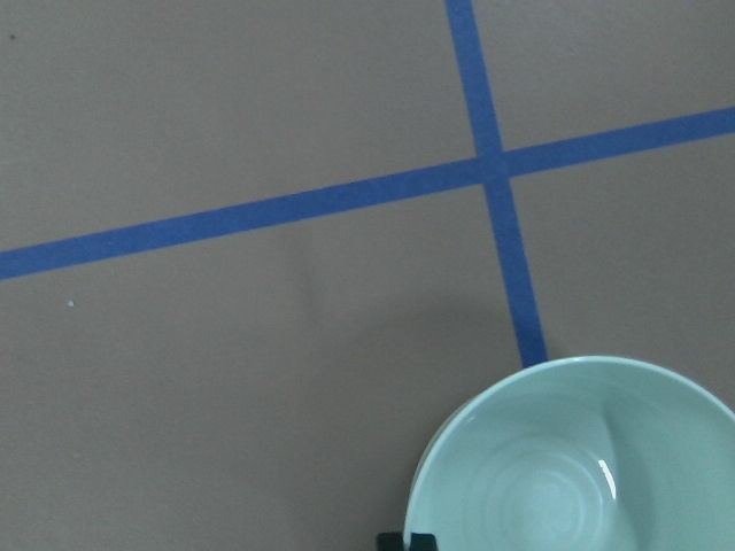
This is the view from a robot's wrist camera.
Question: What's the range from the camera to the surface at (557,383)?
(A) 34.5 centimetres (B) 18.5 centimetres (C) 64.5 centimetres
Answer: B

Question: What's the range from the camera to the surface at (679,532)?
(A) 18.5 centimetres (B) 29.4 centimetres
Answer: A

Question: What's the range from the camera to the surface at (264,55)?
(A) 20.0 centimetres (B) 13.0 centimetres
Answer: A

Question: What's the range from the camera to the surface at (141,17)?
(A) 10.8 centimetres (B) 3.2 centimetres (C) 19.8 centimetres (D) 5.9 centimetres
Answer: C

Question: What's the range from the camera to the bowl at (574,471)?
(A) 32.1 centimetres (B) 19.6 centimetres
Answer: B

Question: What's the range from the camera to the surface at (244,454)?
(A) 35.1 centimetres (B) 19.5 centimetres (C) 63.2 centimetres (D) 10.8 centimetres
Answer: B

